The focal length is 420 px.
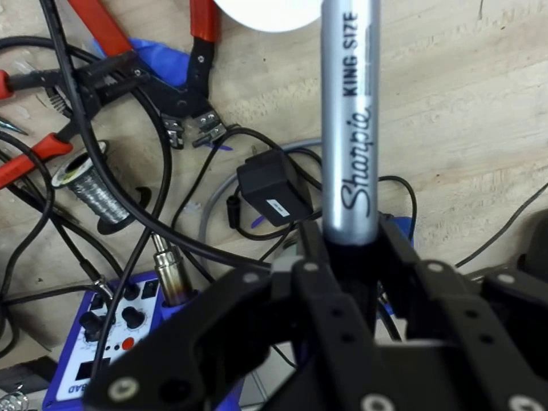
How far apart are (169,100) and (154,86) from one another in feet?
0.05

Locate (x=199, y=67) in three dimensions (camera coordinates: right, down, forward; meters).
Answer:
(-0.052, -0.097, 0.295)

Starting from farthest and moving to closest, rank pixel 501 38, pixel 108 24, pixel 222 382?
pixel 501 38 → pixel 108 24 → pixel 222 382

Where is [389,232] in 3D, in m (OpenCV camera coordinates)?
(0.043, 0.010, 0.158)

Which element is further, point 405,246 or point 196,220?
point 196,220

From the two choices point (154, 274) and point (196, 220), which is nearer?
point (196, 220)

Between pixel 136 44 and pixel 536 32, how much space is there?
0.28 m

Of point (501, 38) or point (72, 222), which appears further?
point (72, 222)

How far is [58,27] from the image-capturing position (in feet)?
0.88

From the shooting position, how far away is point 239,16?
0.669 feet

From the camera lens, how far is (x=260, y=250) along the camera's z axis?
426mm

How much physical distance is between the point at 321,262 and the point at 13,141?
27.7cm

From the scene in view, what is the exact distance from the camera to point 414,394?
0.269 ft

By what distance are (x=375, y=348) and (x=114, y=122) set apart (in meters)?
0.30

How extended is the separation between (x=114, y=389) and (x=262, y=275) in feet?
0.17

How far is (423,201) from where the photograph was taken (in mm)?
391

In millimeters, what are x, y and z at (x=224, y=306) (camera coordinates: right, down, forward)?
(-13, 26, 107)

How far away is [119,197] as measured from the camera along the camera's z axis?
0.923ft

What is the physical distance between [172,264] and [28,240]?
12.9 centimetres

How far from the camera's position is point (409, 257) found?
0.460 ft

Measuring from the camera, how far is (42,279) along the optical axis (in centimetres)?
45.4

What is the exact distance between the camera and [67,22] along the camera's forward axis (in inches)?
11.03

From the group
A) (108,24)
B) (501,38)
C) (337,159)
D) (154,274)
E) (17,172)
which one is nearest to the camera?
(337,159)
